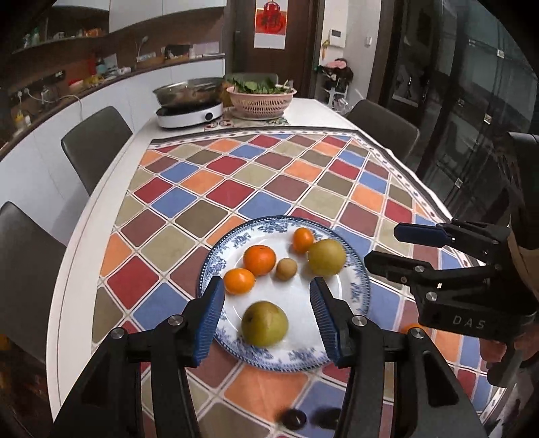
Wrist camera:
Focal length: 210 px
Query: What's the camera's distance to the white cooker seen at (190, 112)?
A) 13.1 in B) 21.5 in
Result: B) 21.5 in
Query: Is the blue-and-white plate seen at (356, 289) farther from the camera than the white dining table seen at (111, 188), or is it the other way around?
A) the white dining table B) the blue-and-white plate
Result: A) the white dining table
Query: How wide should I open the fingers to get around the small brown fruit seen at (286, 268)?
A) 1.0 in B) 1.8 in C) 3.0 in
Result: A) 1.0 in
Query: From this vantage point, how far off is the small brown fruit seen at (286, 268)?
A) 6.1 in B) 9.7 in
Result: B) 9.7 in
